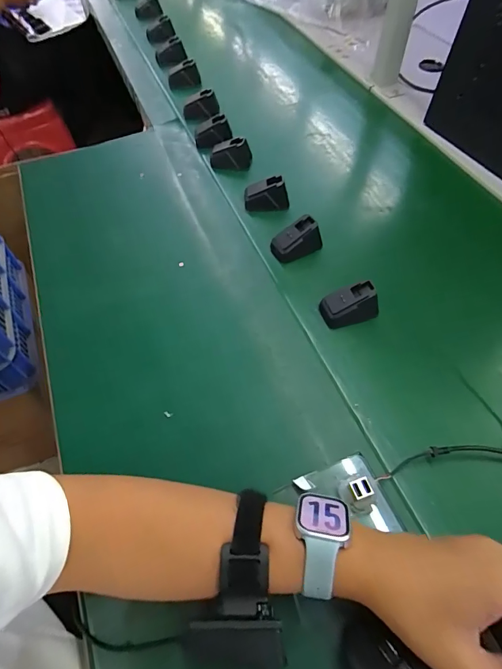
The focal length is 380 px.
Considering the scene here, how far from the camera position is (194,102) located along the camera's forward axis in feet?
2.398

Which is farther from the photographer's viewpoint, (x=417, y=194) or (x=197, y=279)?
(x=417, y=194)

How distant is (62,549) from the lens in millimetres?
275

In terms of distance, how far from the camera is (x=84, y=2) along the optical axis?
1.151 metres

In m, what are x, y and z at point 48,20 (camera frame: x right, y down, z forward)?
(-0.611, -0.946, 1.157)

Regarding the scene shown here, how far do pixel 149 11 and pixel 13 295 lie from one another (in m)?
0.800

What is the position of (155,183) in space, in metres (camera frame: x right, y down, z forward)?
(-0.154, -0.243, 0.618)

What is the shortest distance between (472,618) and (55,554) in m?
0.282

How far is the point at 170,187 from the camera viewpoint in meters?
0.613

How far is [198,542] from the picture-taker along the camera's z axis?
28.7cm

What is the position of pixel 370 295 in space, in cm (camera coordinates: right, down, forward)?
(14.1, -4.6, 45.3)

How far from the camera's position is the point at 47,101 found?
129.0 cm

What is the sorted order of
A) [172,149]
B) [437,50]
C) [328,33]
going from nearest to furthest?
[172,149] → [437,50] → [328,33]

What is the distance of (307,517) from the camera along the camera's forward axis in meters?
0.292

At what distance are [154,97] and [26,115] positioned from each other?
0.758 meters

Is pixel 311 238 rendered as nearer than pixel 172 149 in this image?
Yes

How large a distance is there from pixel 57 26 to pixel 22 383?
3.617ft

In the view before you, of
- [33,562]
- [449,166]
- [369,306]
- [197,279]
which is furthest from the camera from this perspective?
[449,166]

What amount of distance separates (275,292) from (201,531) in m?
0.302

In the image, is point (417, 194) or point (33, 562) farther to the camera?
point (417, 194)

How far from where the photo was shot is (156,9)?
981 millimetres

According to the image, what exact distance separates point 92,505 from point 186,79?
32.95 inches

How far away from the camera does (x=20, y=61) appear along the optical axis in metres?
1.188
